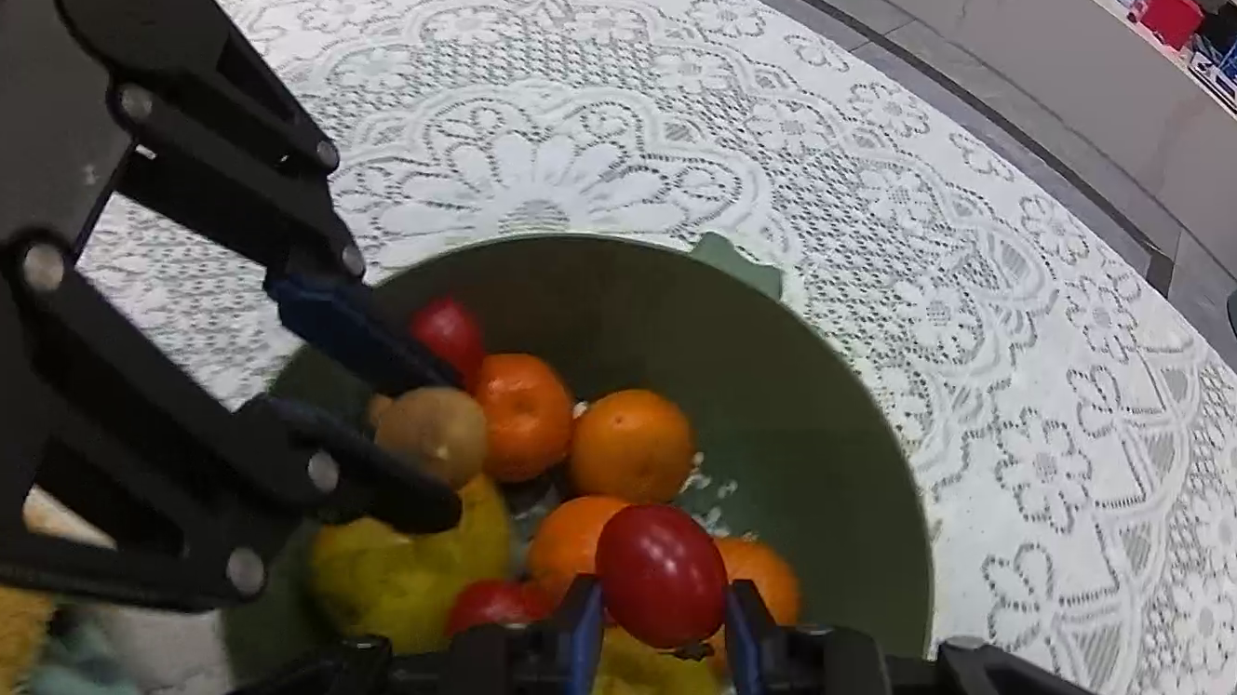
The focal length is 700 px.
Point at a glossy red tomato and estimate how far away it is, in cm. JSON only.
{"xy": [658, 566], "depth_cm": 14.0}
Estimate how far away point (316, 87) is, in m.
0.346
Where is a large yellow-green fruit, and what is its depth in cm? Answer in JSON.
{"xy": [374, 578], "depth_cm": 17.7}
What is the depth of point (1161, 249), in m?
1.161
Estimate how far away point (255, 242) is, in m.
0.123
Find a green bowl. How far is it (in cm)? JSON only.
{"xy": [803, 461], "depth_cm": 23.0}
